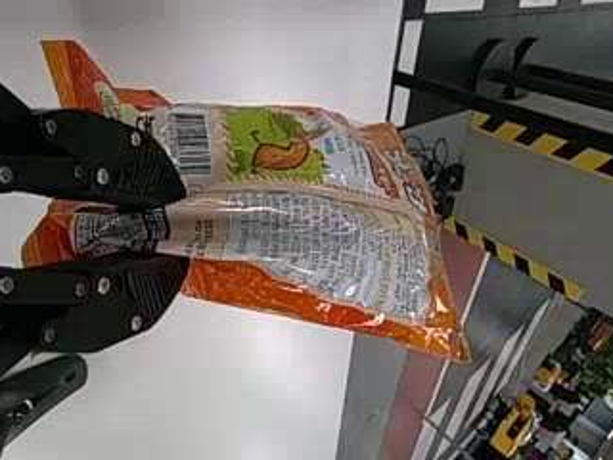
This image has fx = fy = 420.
<question>Find the distance between pixel (205, 418) and the camera. Use a full sentence.</question>
<answer>From where the picture was taken, pixel (205, 418) is about 0.59 meters away.</answer>
<question>Distance of pixel (543, 439) relative to pixel (205, 418)? Use a full sentence.</question>
<answer>A straight line from pixel (205, 418) to pixel (543, 439) would be 11.84 meters long.</answer>
<question>Pixel (512, 192) is how far from the camera? Use a full sentence.</question>
<answer>Pixel (512, 192) sits 2.04 meters from the camera.</answer>
<question>please estimate depth for pixel (418, 384)
Use a full sentence.</question>
<answer>The scene depth at pixel (418, 384) is 3.76 meters.</answer>
<question>Pixel (158, 29) is how far from the camera? Use a full sentence.</question>
<answer>The depth of pixel (158, 29) is 0.29 meters.</answer>
<question>Which one is farther, camera-wise: pixel (207, 64) or pixel (506, 69)? Use a full sentence.</question>
<answer>Ranking pixel (207, 64) and pixel (506, 69) by depth, the farther comes out as pixel (506, 69).</answer>
<question>How far away from the viewer does pixel (543, 439) sit? Use a full sentence.</question>
<answer>From where the picture was taken, pixel (543, 439) is about 9.75 meters away.</answer>
